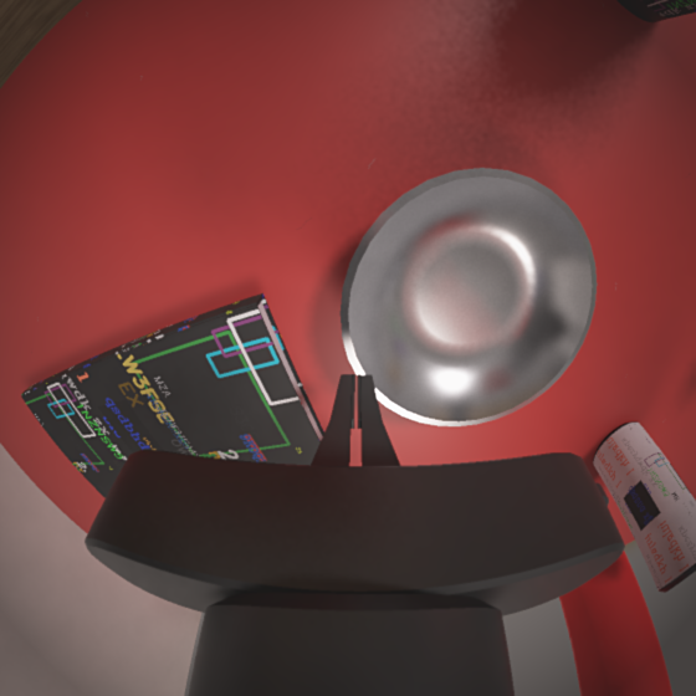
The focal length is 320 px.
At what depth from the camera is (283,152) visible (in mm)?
107

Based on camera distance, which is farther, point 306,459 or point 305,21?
point 306,459

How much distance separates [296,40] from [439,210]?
92 millimetres

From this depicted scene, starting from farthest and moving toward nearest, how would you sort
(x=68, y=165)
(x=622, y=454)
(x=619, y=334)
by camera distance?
(x=622, y=454) → (x=619, y=334) → (x=68, y=165)

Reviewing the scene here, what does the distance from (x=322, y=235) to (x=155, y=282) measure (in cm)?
8.5

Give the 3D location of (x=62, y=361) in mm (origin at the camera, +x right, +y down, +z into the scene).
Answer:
(-199, 9, 159)

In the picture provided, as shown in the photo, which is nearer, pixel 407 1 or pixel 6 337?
pixel 407 1

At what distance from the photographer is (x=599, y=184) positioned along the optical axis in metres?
0.10

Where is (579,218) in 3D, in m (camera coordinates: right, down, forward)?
(0.110, -0.061, 0.113)

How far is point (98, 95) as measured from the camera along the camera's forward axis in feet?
0.27

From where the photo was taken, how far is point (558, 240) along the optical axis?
10.5cm

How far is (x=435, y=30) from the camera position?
0.08 m

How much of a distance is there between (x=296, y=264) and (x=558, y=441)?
0.21m

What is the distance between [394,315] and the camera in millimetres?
135

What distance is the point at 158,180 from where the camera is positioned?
0.359 feet

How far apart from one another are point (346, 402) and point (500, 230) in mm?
93

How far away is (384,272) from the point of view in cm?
12.2
